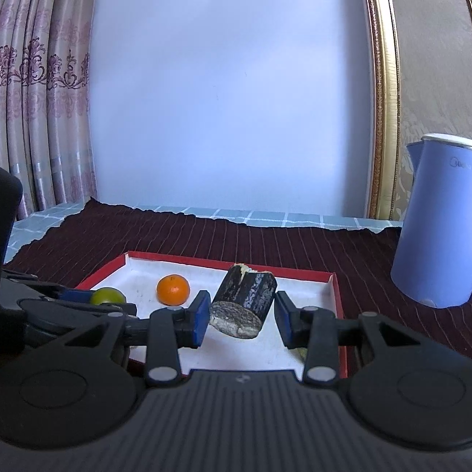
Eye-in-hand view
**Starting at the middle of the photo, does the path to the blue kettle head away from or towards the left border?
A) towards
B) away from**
B

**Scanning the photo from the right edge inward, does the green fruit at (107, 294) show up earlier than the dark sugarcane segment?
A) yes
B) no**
B

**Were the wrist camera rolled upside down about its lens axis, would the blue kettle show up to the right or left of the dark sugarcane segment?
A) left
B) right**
A

